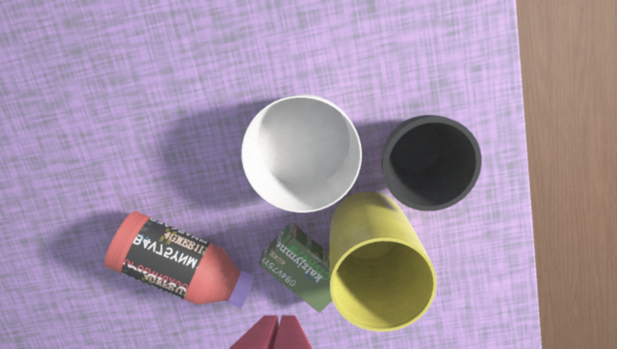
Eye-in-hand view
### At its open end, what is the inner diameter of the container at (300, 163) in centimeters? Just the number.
8.7

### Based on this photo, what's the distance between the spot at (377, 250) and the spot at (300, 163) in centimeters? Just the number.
11.0

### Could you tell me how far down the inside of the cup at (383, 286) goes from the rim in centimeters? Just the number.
10.2

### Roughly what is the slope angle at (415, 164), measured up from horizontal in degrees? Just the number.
0

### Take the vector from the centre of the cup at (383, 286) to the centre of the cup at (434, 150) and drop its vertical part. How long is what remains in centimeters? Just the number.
8.3

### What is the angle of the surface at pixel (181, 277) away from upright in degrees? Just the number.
79

